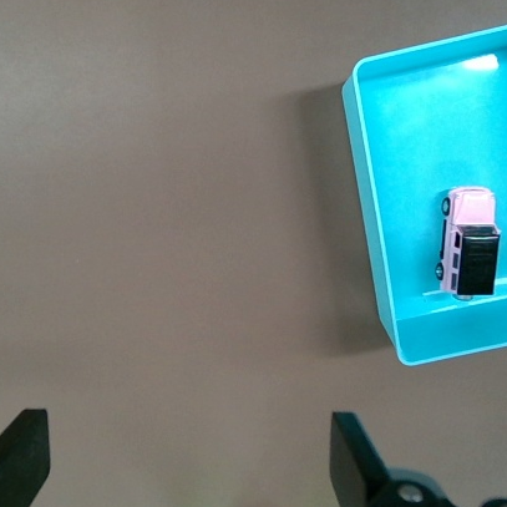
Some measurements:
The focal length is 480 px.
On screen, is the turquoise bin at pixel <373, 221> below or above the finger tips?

Above

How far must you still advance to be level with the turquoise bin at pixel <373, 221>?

Approximately 36.8 cm

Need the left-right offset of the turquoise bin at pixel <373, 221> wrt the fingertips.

Right by 17.5 cm

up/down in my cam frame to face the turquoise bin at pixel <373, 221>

Up

